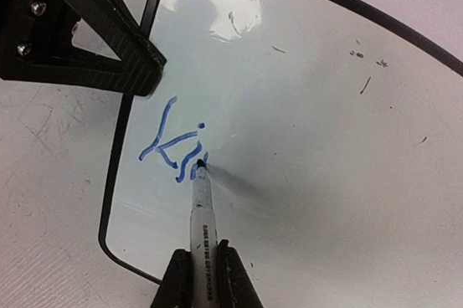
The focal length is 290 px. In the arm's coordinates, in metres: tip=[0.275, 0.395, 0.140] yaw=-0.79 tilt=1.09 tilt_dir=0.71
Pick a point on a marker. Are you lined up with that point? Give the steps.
Marker: pixel (203, 215)
Spot straight below the gripper: (209, 262)
Error right in the picture ≈ -0.003 m
Error up in the picture ≈ 0.017 m
Picture right, in the arm's axes = (cos(yaw), sin(yaw)) = (cos(-0.79), sin(-0.79)) = (0.704, -0.710)
Picture up, in the arm's axes = (-sin(yaw), cos(yaw)) = (0.710, 0.704)
Move = error right · picture right + error up · picture up = -0.003 · (0.704, -0.710) + 0.017 · (0.710, 0.704) = (0.010, 0.014) m
New position = tip + move = (0.275, 0.395) + (0.010, 0.014) = (0.285, 0.409) m
Length of the move = √(0.010² + 0.014²) = 0.017 m
Lined up (within 0.02 m)? 0.017 < 0.02, so yes
